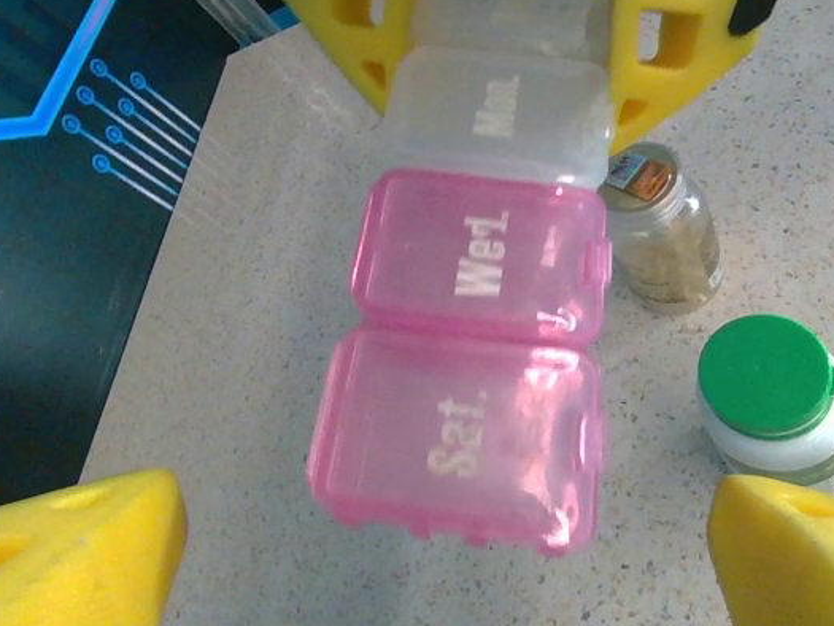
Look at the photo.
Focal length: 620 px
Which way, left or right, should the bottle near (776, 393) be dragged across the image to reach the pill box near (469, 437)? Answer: left
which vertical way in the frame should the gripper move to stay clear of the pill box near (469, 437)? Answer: down
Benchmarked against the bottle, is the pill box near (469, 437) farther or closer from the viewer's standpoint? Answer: closer
